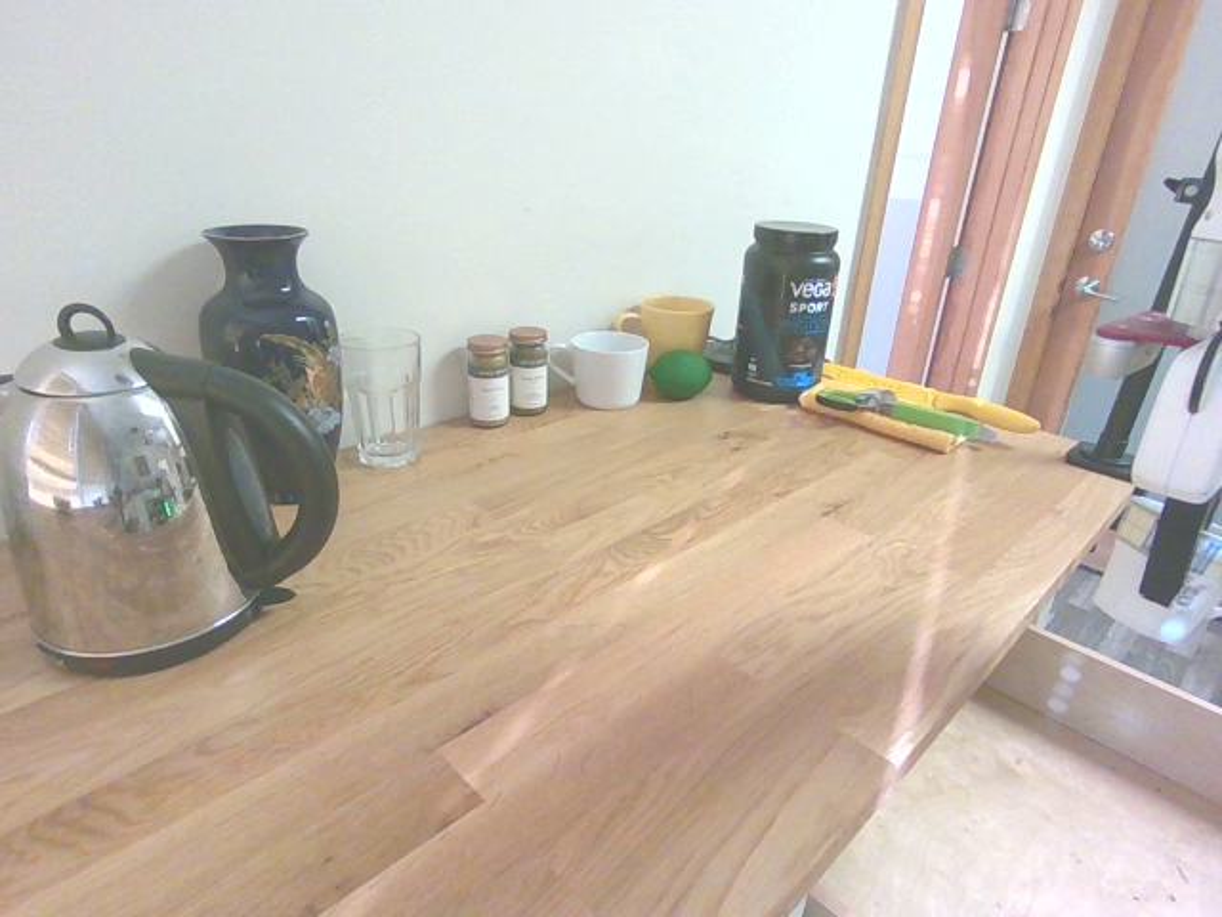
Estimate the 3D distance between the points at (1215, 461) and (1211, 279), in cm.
10.5
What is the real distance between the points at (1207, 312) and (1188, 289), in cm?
1.8
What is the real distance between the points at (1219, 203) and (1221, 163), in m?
0.021
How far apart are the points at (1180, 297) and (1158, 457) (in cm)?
10.5
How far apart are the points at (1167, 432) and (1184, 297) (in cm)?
9.3
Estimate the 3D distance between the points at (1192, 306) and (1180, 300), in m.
0.010
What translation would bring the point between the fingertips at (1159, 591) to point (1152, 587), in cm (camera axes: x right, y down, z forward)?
-0.8, -0.3, -0.4
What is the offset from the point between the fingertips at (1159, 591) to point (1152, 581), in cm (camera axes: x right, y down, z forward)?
-0.9, -0.7, -0.6
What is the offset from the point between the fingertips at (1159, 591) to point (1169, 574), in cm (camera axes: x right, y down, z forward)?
-0.6, -1.4, -1.6
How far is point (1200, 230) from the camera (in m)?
0.405
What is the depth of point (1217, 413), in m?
0.360
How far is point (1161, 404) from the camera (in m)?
0.377
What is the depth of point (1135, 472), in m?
0.390
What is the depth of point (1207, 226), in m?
0.399
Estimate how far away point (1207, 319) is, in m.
0.399
